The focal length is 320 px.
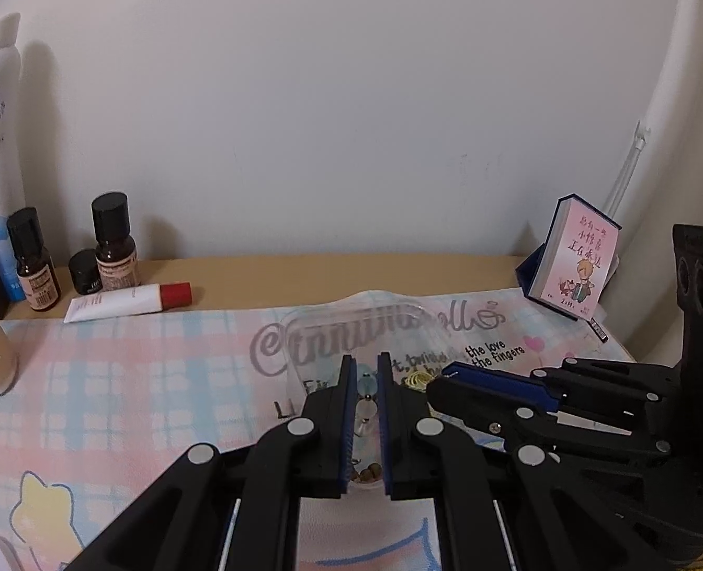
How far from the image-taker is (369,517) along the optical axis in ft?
0.493

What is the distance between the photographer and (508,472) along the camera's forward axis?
0.063m

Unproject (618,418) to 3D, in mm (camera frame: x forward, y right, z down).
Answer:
(103, 125, 63)

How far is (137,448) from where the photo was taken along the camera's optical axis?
0.138 m

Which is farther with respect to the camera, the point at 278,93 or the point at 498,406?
the point at 278,93

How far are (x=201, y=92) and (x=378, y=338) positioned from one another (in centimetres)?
25.0

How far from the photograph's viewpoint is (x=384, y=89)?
0.264 meters

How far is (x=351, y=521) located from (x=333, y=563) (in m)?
0.029

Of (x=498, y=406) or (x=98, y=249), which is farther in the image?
(x=98, y=249)

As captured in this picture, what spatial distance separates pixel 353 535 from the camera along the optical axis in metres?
0.140

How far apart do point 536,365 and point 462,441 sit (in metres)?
0.286

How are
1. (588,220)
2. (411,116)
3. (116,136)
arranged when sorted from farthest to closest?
(588,220) > (411,116) > (116,136)

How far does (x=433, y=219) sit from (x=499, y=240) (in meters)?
0.157

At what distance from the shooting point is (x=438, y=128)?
313mm

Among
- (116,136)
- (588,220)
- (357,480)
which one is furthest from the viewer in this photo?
(588,220)

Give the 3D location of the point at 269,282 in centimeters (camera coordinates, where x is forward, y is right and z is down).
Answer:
(28.9, -7.5, -0.3)

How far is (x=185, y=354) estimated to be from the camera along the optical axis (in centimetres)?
20.0

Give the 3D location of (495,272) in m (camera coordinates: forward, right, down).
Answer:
(0.432, 0.207, -0.020)

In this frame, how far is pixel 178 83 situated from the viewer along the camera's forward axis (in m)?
0.191

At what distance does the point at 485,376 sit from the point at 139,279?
0.266 metres

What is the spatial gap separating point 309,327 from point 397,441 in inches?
7.39

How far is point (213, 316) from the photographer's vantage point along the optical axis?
235 millimetres

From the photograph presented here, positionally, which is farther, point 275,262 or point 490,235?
point 490,235
